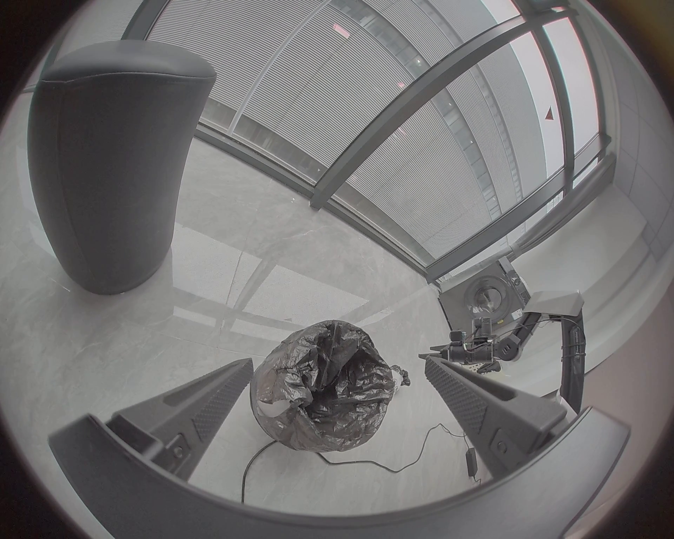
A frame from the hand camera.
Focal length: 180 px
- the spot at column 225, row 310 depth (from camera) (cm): 44
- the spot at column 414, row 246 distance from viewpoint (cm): 163
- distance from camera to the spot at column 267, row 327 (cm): 50
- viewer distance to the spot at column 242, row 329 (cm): 45
